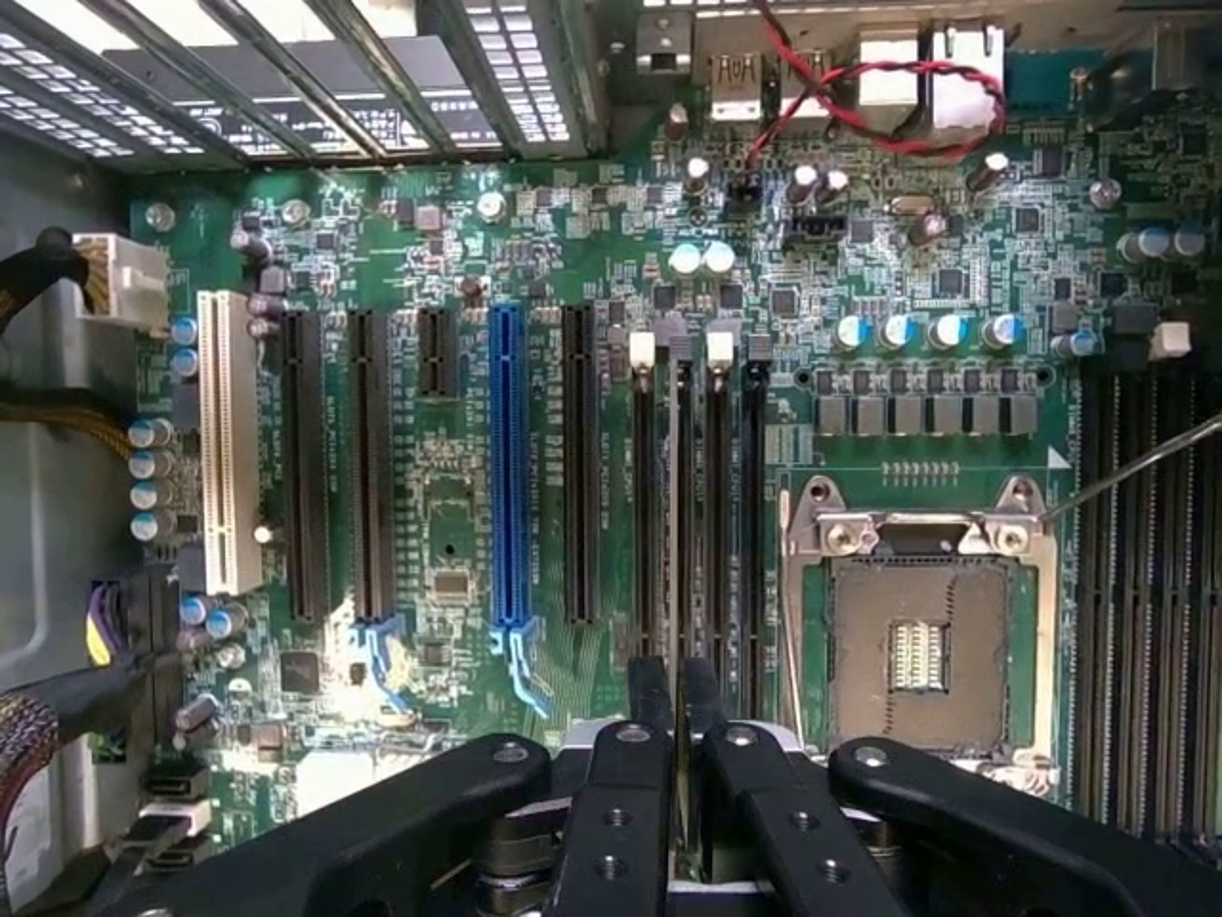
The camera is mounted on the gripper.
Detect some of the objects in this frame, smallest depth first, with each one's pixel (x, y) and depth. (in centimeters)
cylindrical capacitor: [990, 170], 19.6 cm
cylindrical capacitor: [1150, 243], 19.6 cm
cylindrical capacitor: [928, 228], 19.7 cm
cylindrical capacitor: [804, 178], 19.9 cm
black memory slot: [757, 375], 19.9 cm
cylindrical capacitor: [1072, 344], 19.9 cm
cylindrical capacitor: [1003, 331], 20.0 cm
cylindrical capacitor: [948, 331], 20.0 cm
cylindrical capacitor: [896, 331], 20.1 cm
cylindrical capacitor: [850, 333], 20.2 cm
cylindrical capacitor: [718, 258], 20.3 cm
white expansion slot: [230, 453], 20.8 cm
black memory slot: [367, 331], 20.9 cm
black memory slot: [302, 409], 21.1 cm
black memory slot: [581, 440], 21.2 cm
cylindrical capacitor: [144, 432], 21.5 cm
cylindrical capacitor: [144, 465], 21.5 cm
cylindrical capacitor: [151, 526], 21.5 cm
cylindrical capacitor: [155, 493], 21.6 cm
cylindrical capacitor: [205, 707], 22.2 cm

